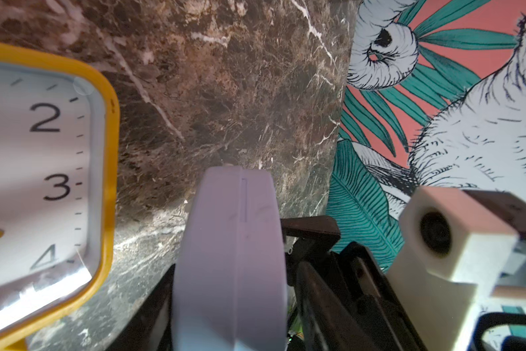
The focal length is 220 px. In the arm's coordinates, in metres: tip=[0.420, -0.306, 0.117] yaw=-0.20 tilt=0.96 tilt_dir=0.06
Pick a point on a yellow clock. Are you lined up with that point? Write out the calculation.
Yellow clock: pixel (23, 116)
Where the gripper would land if it went straight down: (122, 206)
Offset right in the picture ≈ -0.044 m
Offset up in the picture ≈ 0.062 m
Picture right, in the arm's axes = (cos(yaw), sin(yaw)) = (cos(-0.20), sin(-0.20)) = (0.980, -0.199)
Picture up, in the arm's axes = (-sin(yaw), cos(yaw)) = (0.199, 0.980)
Move = offset right * picture right + offset up * picture up = -0.044 * (0.980, -0.199) + 0.062 * (0.199, 0.980) = (-0.031, 0.070) m
Target = tip + move = (0.420, -0.306) + (-0.031, 0.070) = (0.389, -0.236) m
Length of the move = sqrt((-0.031)^2 + 0.070^2) = 0.077 m
Lined up (within 0.02 m)? 0.077 >= 0.02, so no
